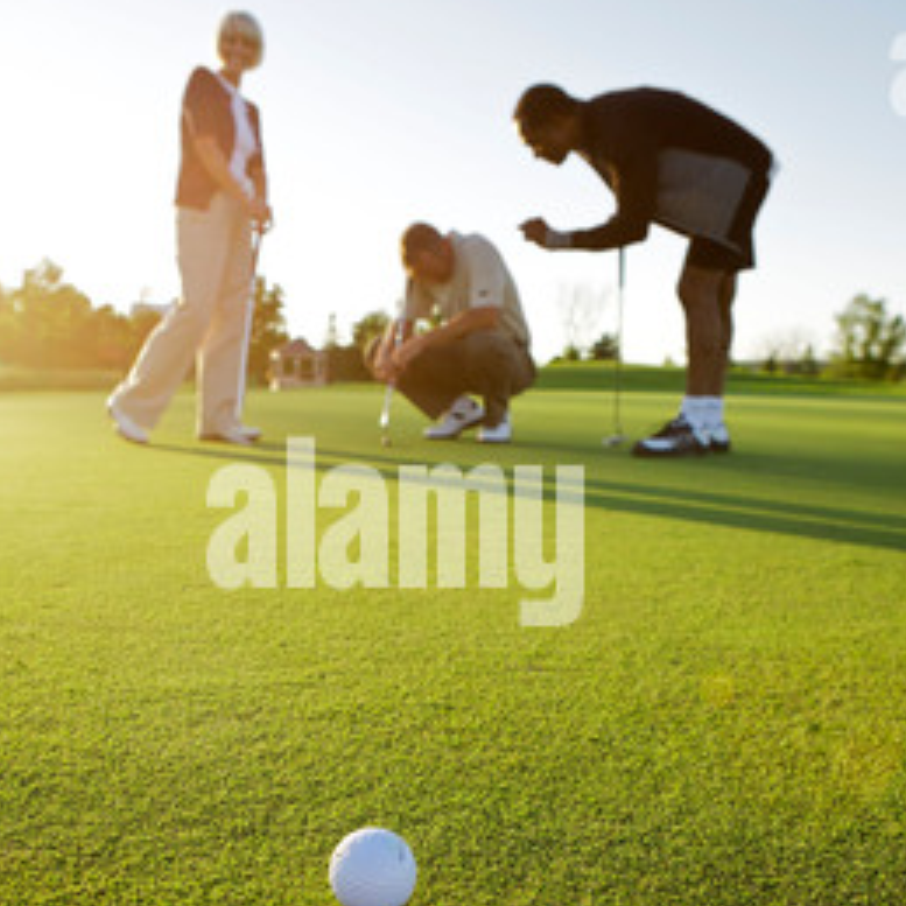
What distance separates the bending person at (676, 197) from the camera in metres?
About 4.18 m.
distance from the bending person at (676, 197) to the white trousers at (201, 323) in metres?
About 1.84 m.
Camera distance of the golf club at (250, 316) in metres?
About 4.77 m.
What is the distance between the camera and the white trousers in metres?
About 4.43 m.
